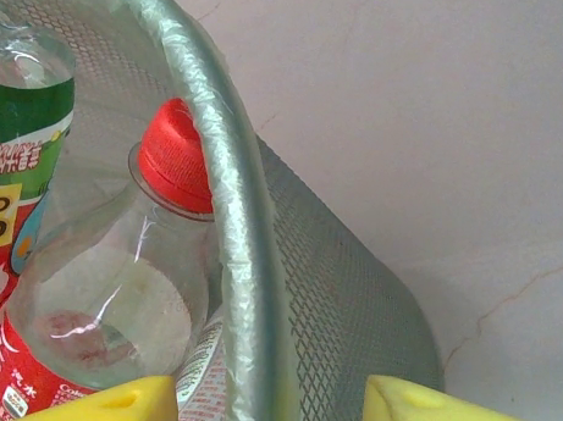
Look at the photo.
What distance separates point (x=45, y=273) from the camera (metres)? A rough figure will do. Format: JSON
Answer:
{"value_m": 0.14}
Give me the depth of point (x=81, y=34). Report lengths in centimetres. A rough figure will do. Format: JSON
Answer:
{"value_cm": 17}
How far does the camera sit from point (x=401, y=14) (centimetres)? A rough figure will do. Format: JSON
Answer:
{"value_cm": 41}
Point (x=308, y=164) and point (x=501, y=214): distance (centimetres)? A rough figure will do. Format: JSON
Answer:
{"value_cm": 16}
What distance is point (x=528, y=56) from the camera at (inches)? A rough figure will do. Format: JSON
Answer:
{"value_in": 14}
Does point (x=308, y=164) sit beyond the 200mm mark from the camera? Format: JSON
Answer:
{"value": true}
